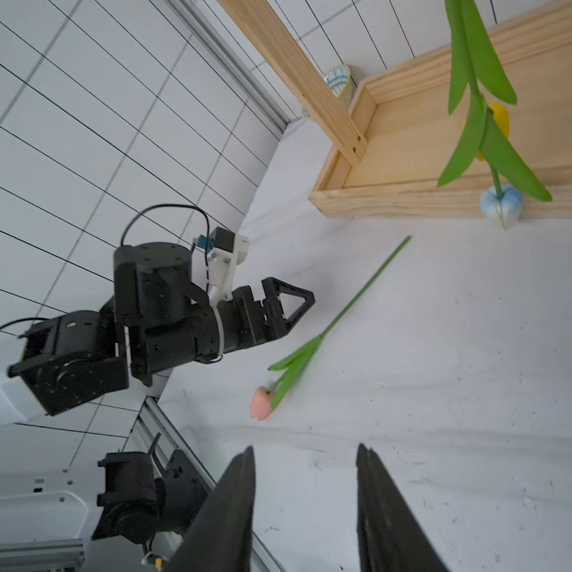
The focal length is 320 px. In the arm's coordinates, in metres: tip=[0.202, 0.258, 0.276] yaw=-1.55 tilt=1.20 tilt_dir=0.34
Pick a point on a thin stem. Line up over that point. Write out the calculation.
Thin stem: pixel (407, 239)
Where the gripper would land: (506, 511)
Offset right in the image ~ -0.025 m
Offset up in the image ~ 0.288 m
Image right, in the arm's axes = (cos(yaw), sin(yaw)) = (cos(-1.55), sin(-1.55)) = (0.021, -1.000)
Image up, in the arm's axes = (-sin(yaw), cos(yaw)) = (1.000, 0.021)
Move = offset right * image right + offset up * image up = -0.025 * (0.021, -1.000) + 0.288 * (1.000, 0.021) = (0.287, 0.031) m
Target = tip + move = (0.202, 0.258) + (0.287, 0.031) = (0.489, 0.289) m
Distance to move = sqrt(0.287**2 + 0.031**2) = 0.289 m
Already lined up (within 0.02 m)? 0.289 >= 0.02, so no
